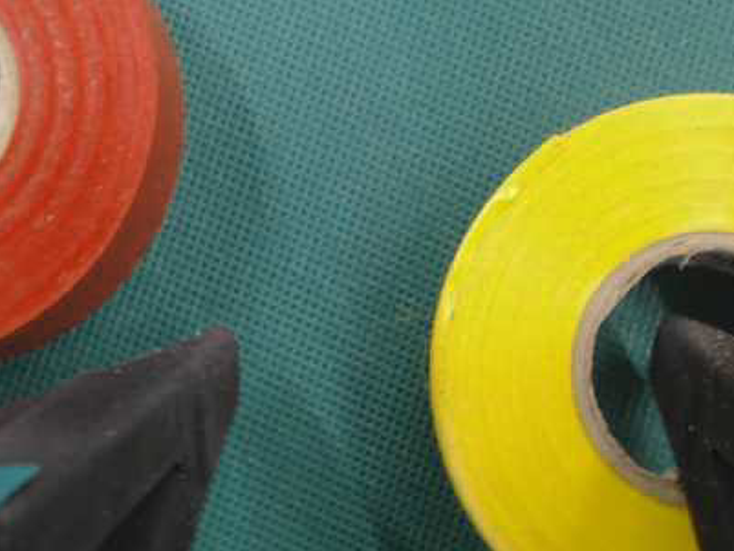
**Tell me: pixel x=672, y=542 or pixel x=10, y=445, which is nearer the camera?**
Pixel x=10, y=445

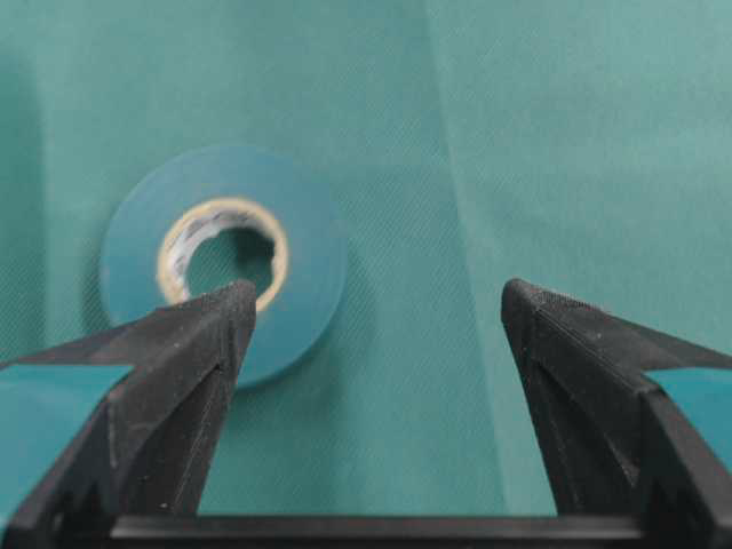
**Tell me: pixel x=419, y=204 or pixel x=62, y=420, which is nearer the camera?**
Pixel x=62, y=420

